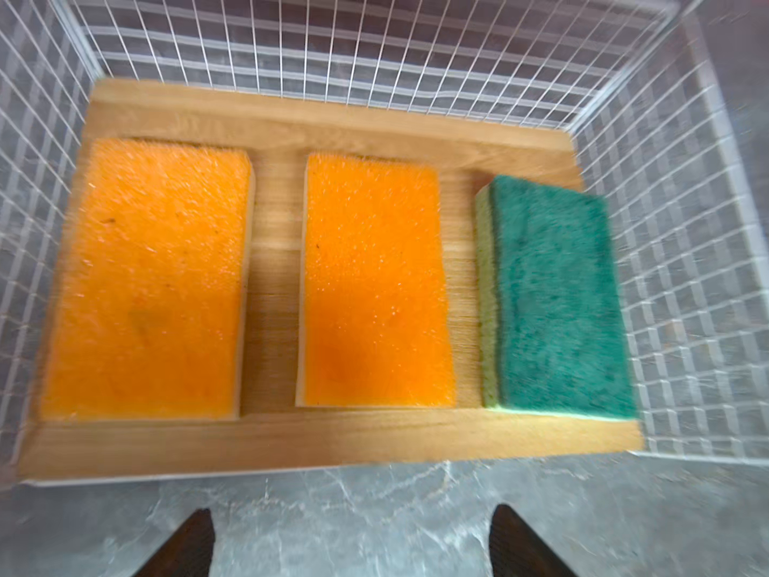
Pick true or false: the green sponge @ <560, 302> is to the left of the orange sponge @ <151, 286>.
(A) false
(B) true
(A)
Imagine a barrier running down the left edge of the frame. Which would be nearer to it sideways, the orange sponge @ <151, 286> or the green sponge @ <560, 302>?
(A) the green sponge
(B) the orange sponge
(B)
